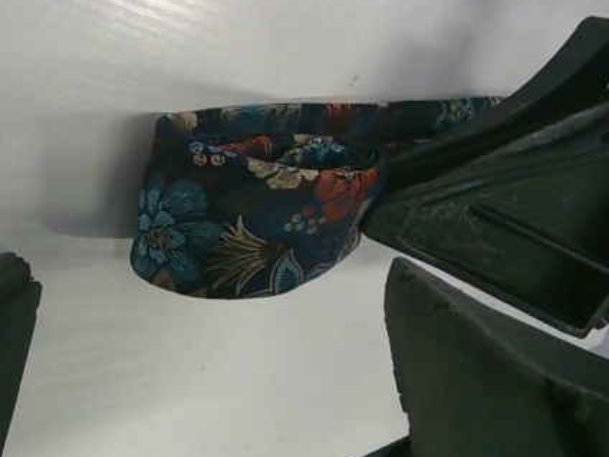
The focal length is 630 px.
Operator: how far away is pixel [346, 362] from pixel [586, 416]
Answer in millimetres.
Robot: 244
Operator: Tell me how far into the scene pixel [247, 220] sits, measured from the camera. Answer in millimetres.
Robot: 154
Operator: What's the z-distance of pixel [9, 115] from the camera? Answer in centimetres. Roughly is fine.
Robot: 14
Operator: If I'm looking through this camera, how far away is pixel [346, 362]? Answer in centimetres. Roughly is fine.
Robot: 31
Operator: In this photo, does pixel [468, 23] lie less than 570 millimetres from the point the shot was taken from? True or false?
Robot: true
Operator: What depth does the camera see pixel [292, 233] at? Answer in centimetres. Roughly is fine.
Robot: 16
